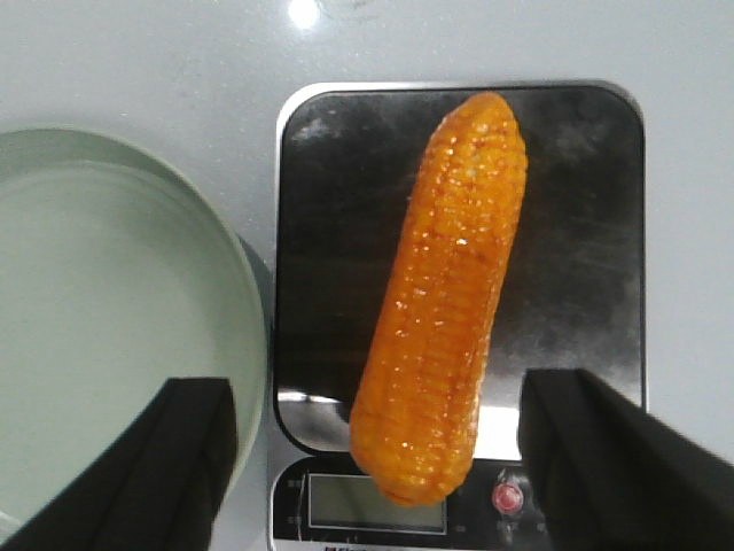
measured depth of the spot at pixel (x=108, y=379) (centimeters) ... 25
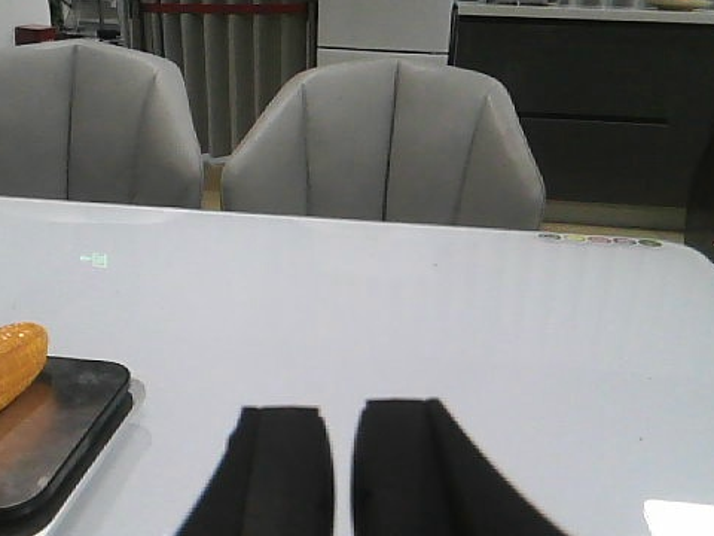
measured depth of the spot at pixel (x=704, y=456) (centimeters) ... 47
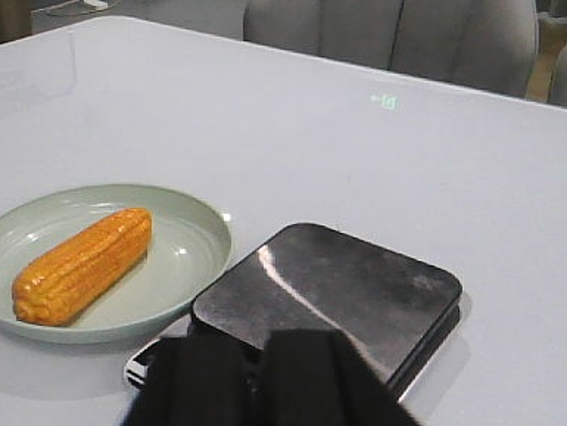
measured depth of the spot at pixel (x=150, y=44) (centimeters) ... 106
